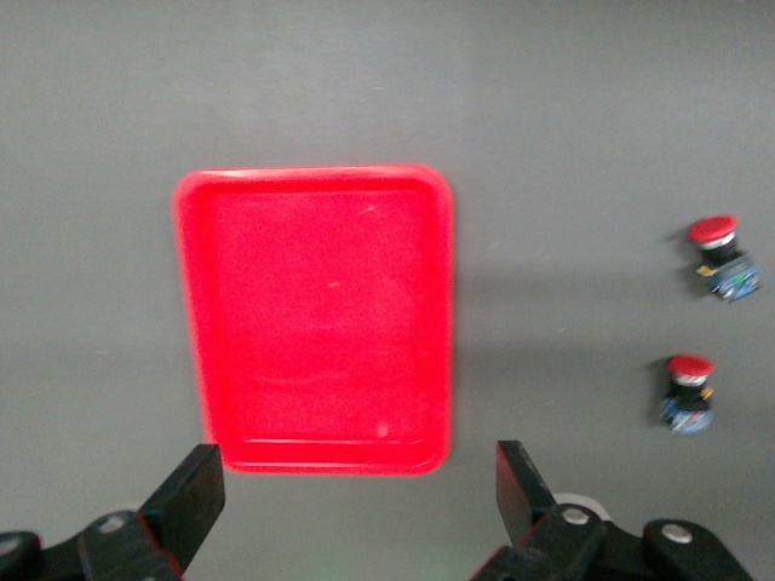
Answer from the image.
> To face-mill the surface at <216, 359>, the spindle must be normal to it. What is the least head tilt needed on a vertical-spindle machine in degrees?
44°.
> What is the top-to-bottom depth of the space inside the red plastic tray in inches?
0.9 inches.
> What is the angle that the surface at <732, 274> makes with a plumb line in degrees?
88°.
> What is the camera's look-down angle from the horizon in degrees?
75°.
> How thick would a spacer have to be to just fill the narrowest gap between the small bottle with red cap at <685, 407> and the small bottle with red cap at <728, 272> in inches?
2.5 inches.
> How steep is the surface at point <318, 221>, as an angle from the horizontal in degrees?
0°.
